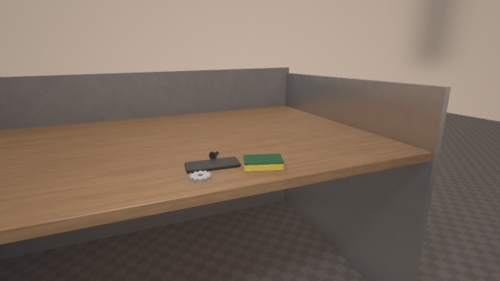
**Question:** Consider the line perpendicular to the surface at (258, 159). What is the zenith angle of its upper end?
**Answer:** 2°

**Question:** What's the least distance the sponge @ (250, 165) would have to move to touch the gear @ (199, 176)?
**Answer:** 3.4 inches

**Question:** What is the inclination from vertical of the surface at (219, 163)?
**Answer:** 89°

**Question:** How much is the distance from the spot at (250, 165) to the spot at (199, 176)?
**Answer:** 5.2 inches

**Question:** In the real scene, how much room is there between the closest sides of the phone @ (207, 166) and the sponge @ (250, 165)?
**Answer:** 0.3 inches

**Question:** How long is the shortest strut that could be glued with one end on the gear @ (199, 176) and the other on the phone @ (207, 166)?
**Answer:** 0.4 inches

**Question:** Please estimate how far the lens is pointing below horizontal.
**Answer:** 16°

